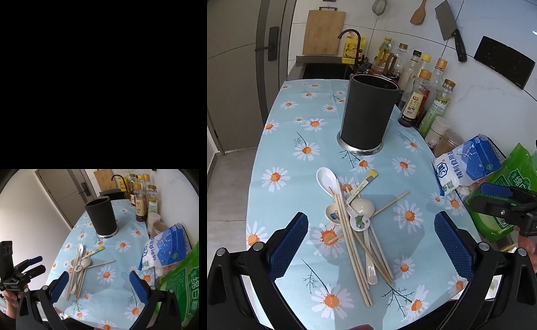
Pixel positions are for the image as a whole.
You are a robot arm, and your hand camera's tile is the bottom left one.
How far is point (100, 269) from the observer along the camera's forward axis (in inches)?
10.64

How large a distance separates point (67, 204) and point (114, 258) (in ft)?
5.077

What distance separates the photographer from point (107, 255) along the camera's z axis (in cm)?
29.4

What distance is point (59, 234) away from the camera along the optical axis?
153.6 centimetres

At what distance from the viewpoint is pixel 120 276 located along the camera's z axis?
231mm

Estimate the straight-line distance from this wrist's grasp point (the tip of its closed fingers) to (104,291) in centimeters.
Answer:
13.0

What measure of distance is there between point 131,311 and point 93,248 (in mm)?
289

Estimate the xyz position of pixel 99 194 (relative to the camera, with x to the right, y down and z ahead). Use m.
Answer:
(0.008, -0.921, 0.978)

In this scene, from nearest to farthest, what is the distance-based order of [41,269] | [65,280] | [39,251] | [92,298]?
[65,280], [41,269], [92,298], [39,251]

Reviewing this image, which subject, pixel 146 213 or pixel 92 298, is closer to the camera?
pixel 92 298

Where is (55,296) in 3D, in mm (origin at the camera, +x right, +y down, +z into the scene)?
(-51, 53, 68)

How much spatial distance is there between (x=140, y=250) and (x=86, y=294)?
250 mm

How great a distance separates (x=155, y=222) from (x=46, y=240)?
5.256 ft

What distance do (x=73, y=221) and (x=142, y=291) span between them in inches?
72.21

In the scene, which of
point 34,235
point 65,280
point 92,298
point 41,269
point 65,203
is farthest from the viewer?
point 65,203

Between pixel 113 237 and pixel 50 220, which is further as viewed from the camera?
pixel 50 220

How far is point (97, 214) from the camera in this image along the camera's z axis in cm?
26.0

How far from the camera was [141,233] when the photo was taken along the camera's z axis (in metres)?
0.295

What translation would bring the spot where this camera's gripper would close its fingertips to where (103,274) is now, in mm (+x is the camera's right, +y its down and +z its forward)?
(14, 43, 127)

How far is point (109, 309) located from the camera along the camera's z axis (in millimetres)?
180

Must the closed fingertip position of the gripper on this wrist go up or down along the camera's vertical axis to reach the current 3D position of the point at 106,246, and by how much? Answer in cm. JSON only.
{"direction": "up", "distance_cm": 5.8}

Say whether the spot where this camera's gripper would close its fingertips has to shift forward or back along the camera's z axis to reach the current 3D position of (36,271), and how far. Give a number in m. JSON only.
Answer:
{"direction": "back", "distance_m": 0.018}

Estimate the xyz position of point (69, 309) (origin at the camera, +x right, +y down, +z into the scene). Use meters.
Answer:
(-0.108, 0.217, 0.207)

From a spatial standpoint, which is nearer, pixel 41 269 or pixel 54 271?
pixel 41 269

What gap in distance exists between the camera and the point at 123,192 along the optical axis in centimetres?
79.2

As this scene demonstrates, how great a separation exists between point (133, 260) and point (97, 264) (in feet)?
0.427

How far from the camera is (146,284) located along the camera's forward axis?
0.071 metres
